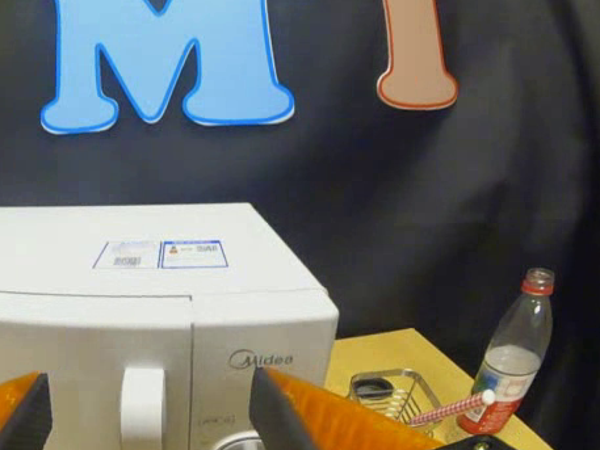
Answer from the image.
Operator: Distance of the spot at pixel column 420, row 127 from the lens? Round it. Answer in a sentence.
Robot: Relative to the camera, the spot at pixel column 420, row 127 sits at a depth of 59 cm.
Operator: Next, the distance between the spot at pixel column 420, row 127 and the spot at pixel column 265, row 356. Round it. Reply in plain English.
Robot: Straight-line distance, the spot at pixel column 420, row 127 to the spot at pixel column 265, row 356: 50 cm.
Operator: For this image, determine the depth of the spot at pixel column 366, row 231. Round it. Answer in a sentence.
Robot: The estimated depth of the spot at pixel column 366, row 231 from the camera is 61 cm.
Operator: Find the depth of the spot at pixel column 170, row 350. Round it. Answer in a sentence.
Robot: Measured from the camera, the spot at pixel column 170, row 350 is 18 cm away.
